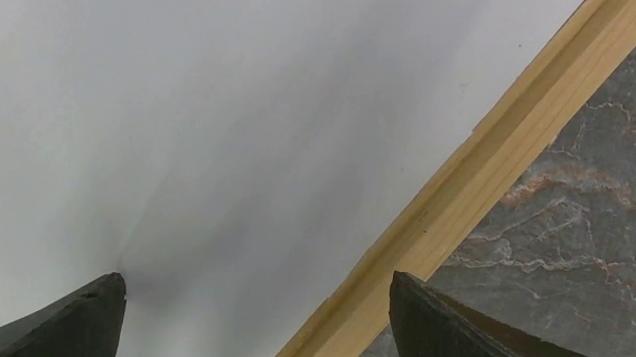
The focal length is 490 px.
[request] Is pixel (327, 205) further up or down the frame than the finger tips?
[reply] up
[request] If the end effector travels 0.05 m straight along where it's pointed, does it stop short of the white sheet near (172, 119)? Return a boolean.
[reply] false
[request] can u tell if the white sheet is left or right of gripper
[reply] left
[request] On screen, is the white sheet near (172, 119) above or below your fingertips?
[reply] above
